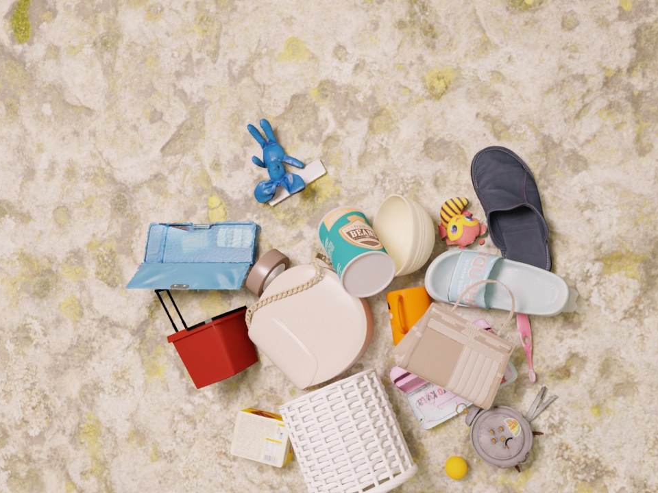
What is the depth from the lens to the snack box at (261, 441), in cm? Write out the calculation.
Edge pixels: (232, 435), (292, 450)
True span across the view ≈ 11.6 cm
Apparent span = √((292 - 232)² + (450 - 435)²) = 62 px
Focal length ≈ 630 px
Distance from the camera = focal length · true span / apparent span = 630 · 11.6 / 62 = 117.9 cm
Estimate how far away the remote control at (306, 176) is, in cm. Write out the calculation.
Edge pixels: (268, 202), (325, 167)
True span across the view ≈ 13.3 cm
Apparent span = √((325 - 268)² + (202 - 167)²) = 67 px
Distance from the camera = focal length · true span / apparent span = 630 · 13.3 / 67 = 125.1 cm
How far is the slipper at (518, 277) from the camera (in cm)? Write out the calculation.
Edge pixels: (425, 272), (577, 293)
True span across the view ≈ 26.2 cm
Apparent span = √((577 - 425)² + (293 - 272)²) = 153 px
Distance from the camera = focal length · true span / apparent span = 630 · 26.2 / 153 = 107.9 cm
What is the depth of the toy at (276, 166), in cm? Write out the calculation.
Edge pixels: (263, 118), (271, 199)
True span across the view ≈ 15.9 cm
Apparent span = √((271 - 263)² + (199 - 118)²) = 81 px
Distance from the camera = focal length · true span / apparent span = 630 · 15.9 / 81 = 123.7 cm
